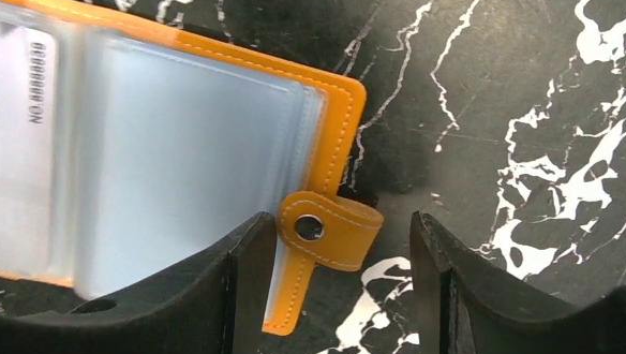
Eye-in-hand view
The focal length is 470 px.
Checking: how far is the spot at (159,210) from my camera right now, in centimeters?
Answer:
About 15.8 centimeters.
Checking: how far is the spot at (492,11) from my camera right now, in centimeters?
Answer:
About 13.4 centimeters.
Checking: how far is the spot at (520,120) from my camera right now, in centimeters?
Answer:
About 14.8 centimeters.
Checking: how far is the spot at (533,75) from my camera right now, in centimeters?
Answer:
About 14.1 centimeters.
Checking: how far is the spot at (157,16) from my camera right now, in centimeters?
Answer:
About 14.2 centimeters.
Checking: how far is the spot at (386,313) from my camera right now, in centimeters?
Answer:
About 18.5 centimeters.
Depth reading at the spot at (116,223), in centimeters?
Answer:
I'd estimate 16.1 centimeters.
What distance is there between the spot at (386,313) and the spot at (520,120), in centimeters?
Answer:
Approximately 9.1 centimeters.
